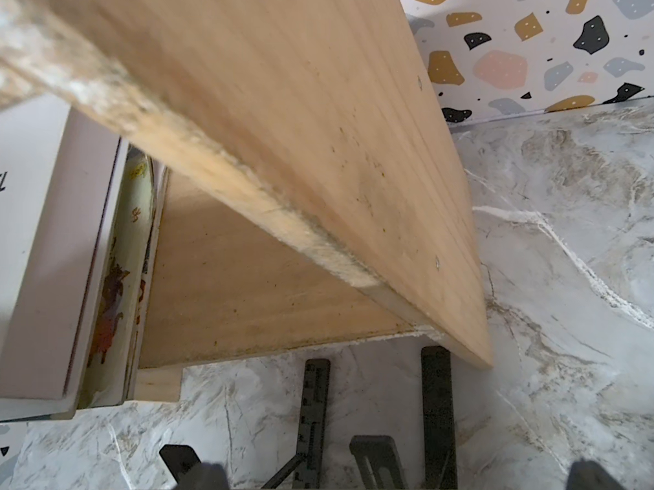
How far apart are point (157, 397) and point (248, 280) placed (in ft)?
1.051

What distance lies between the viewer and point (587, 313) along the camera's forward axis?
0.381 meters

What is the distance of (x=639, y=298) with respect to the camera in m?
0.363

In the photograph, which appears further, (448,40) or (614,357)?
(448,40)

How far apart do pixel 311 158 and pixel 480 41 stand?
37.3 cm

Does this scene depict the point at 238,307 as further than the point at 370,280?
Yes

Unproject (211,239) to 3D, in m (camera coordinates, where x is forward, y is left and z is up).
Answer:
(0.338, 0.081, 0.004)

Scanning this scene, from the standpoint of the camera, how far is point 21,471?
0.675 meters

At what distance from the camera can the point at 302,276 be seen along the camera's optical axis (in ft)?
0.954

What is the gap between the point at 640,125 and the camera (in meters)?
0.409

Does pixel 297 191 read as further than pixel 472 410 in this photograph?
No

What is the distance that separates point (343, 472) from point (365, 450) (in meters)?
0.192

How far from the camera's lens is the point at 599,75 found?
423 millimetres

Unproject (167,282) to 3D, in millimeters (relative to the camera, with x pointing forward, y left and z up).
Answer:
(344, 112, -25)

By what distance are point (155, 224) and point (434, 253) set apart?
22.3 centimetres

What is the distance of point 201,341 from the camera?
31.1 cm

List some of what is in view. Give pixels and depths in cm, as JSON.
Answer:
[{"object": "black folding stand", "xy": [435, 415], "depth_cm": 41.0}]

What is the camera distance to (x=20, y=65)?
0.072 m
